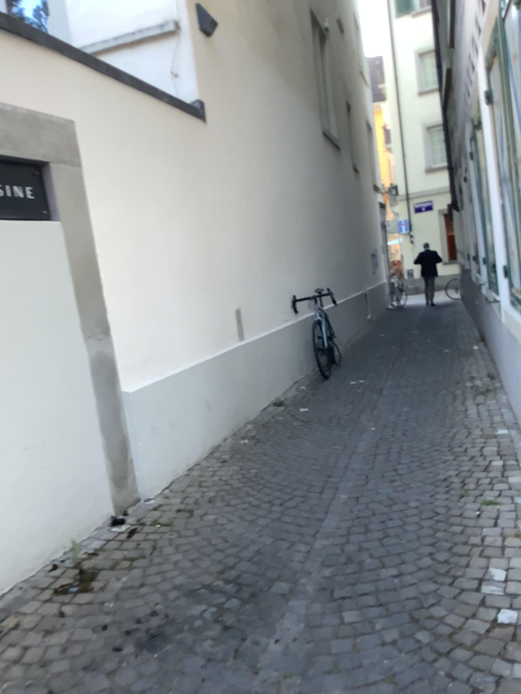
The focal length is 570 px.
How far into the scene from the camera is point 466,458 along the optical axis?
3.35 m

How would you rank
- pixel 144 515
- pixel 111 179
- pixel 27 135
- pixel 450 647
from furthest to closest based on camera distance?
pixel 111 179, pixel 144 515, pixel 27 135, pixel 450 647

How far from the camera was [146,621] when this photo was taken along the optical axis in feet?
7.02

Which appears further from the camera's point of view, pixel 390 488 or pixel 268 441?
pixel 268 441

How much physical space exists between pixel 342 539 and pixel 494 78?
2.55 metres

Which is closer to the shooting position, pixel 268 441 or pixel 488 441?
pixel 488 441

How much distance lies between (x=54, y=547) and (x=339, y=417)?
8.76ft

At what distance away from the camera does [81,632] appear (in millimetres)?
2104

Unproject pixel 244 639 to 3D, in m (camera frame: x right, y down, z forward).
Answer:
(-0.05, 1.04, 1.99)

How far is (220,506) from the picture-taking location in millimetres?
3133

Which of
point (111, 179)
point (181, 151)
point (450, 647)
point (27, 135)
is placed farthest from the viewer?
point (181, 151)

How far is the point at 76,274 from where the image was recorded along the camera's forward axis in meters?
2.98

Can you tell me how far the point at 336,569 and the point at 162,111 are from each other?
127 inches

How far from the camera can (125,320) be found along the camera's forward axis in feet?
11.0

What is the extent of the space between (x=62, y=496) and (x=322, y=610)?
1385mm

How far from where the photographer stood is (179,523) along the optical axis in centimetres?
296

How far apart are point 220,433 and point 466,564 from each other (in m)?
2.47

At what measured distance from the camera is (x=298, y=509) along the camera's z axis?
9.92ft

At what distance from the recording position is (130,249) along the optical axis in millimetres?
3469

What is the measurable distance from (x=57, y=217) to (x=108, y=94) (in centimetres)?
97

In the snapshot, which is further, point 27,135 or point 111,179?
point 111,179

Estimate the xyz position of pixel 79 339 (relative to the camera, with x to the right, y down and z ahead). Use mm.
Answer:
(-935, -3, 2973)

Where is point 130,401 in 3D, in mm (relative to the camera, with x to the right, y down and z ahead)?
(-740, 355, 3295)
